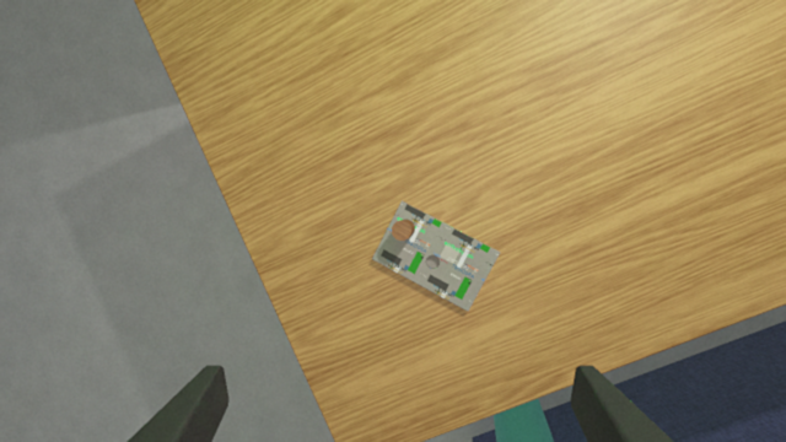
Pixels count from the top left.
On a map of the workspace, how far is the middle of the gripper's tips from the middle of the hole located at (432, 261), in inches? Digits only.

0.9

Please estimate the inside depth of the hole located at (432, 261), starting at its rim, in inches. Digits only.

0.3

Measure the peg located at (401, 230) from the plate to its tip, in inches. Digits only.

1.1

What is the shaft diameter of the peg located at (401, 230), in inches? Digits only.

0.7

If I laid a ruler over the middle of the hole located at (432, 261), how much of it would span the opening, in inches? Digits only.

0.5

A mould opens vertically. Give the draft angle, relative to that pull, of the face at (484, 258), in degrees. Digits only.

90

